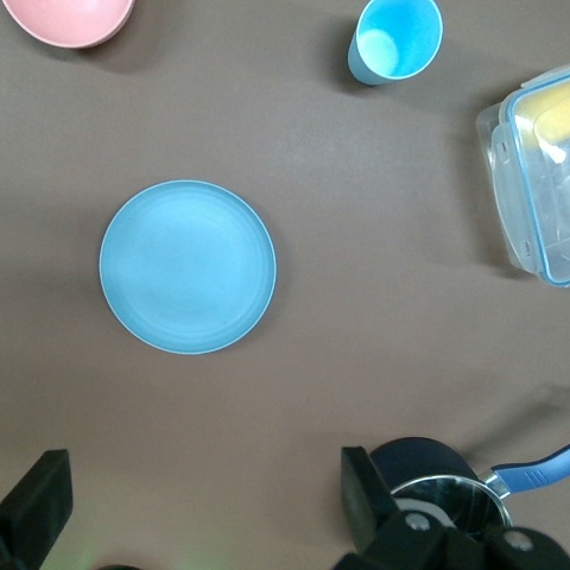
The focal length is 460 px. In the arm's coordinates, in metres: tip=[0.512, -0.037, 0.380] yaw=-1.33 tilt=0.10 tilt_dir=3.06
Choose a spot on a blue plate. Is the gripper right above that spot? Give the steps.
Blue plate: at (188, 266)
Spot straight below the gripper: (235, 268)
Gap right in the picture ≈ -0.056 m
Gap up in the picture ≈ 0.003 m
Picture right, in the arm's axes = (cos(yaw), sin(yaw)) = (cos(-1.33), sin(-1.33)) = (0.238, -0.971)
Picture up, in the arm's axes = (-sin(yaw), cos(yaw)) = (0.971, 0.238)
Move = gap right * picture right + gap up * picture up = -0.056 * (0.238, -0.971) + 0.003 * (0.971, 0.238) = (-0.010, 0.055) m
Target = tip + move = (0.512, -0.037) + (-0.010, 0.055) = (0.502, 0.018) m
Length of the move = sqrt((-0.010)^2 + 0.055^2) = 0.056 m
Lined up (within 0.02 m)? 0.056 >= 0.02, so no
